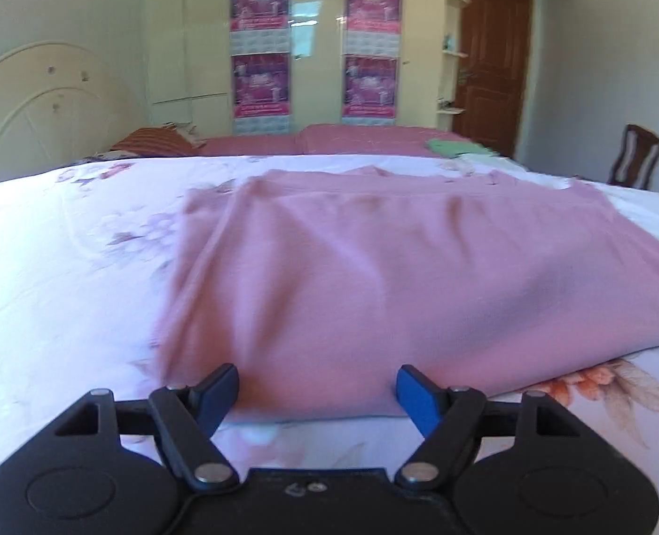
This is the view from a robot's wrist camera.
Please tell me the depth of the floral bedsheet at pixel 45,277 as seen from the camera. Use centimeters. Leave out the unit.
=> 20.5
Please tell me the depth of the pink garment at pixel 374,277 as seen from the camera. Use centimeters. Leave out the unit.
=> 20.5
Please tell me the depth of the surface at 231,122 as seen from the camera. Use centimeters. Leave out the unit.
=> 215.0
